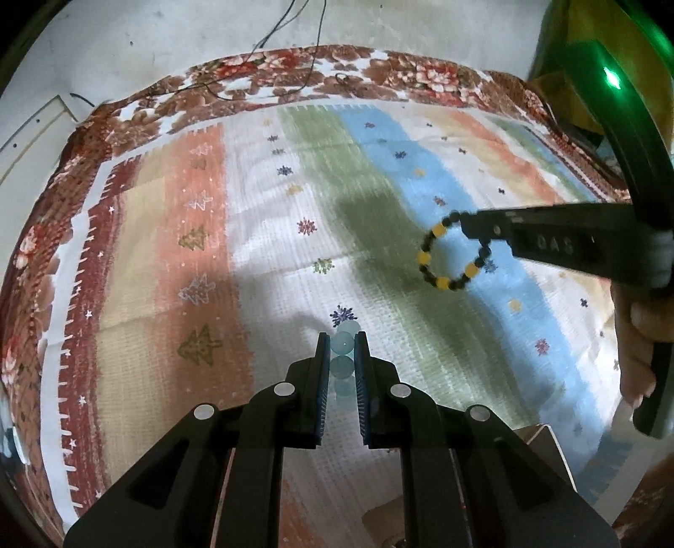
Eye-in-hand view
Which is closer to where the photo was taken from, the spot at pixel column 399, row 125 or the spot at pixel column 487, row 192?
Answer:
Between the spot at pixel column 399, row 125 and the spot at pixel column 487, row 192, the one more in the foreground is the spot at pixel column 487, row 192.
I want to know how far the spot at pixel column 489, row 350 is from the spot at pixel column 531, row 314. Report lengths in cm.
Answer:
The distance from the spot at pixel column 489, row 350 to the spot at pixel column 531, row 314 is 8.6 centimeters.
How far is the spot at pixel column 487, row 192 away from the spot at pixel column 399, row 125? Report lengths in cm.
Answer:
The vector from the spot at pixel column 487, row 192 to the spot at pixel column 399, row 125 has a length of 23.4 centimeters.
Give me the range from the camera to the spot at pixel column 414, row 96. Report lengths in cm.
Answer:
The distance between the camera and the spot at pixel column 414, row 96 comes out to 59.8 centimeters.
